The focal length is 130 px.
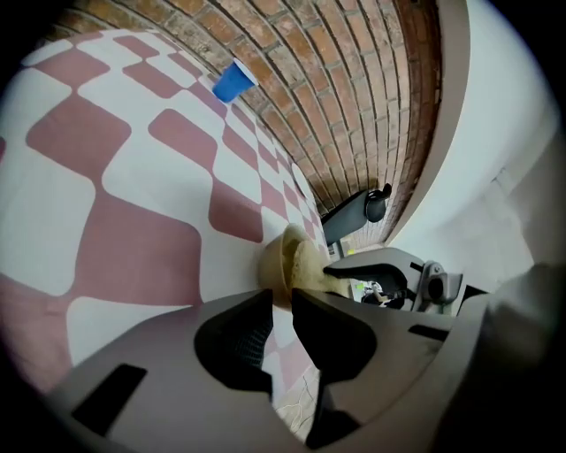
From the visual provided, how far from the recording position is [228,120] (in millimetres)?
214

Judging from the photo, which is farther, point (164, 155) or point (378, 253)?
point (378, 253)

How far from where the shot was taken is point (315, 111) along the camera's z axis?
36.0 cm

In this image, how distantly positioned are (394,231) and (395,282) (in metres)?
2.077

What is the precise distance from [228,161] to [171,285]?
0.572 feet

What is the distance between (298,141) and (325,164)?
18.9 cm

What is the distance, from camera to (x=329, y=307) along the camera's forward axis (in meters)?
0.067

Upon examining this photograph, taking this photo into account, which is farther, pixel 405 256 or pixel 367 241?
pixel 367 241

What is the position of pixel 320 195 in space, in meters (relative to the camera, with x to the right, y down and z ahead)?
(0.236, -0.187, 0.807)

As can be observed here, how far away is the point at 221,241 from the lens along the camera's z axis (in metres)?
0.131

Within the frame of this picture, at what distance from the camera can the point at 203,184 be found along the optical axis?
5.19 inches

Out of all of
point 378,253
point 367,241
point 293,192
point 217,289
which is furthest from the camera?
point 367,241

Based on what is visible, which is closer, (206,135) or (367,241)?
(206,135)

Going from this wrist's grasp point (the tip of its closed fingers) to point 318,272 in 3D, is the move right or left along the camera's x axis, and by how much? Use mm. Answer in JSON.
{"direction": "right", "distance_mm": 35}

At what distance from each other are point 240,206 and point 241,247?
2.22 inches

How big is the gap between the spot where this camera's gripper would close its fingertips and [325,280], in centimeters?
6.4

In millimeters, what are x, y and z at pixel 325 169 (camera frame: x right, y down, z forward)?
(211, -277, 610)

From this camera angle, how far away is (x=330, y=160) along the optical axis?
56.3cm

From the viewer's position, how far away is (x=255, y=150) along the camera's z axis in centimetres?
27.1

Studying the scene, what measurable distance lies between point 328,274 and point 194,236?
0.156 meters

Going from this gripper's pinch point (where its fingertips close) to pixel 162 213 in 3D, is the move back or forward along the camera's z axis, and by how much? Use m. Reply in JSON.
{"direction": "back", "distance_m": 0.023}

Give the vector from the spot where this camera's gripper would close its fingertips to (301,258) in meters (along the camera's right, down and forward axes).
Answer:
(0.014, -0.015, 0.044)

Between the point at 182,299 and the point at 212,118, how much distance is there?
0.845ft

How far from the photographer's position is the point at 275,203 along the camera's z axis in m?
0.270

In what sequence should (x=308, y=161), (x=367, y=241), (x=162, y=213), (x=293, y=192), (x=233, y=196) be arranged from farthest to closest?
(x=367, y=241), (x=308, y=161), (x=293, y=192), (x=233, y=196), (x=162, y=213)

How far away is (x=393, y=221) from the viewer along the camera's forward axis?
4.762 ft

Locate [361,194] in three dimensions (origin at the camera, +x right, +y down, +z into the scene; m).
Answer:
(0.387, -0.157, 0.597)
